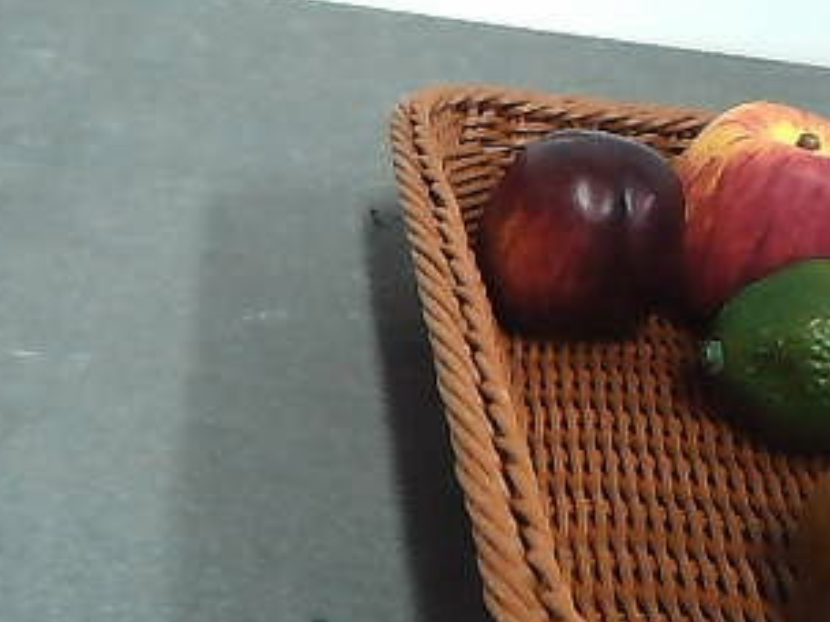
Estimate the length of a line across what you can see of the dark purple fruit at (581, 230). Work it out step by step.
True size: about 6.4 cm
Opposite edges: (581, 132), (581, 339)
Size in the image = 339 - 132 = 207 px
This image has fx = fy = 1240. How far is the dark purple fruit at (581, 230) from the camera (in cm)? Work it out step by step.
Depth = focal length * true size / size in the image = 1240 * 6.4 / 207 = 38.3 cm
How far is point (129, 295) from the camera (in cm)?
40.3
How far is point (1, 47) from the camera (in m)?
0.578
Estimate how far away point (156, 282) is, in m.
0.414
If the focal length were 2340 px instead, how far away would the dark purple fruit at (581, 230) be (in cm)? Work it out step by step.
Depth = focal length * true size / size in the image = 2340 * 6.4 / 207 = 72.3 cm
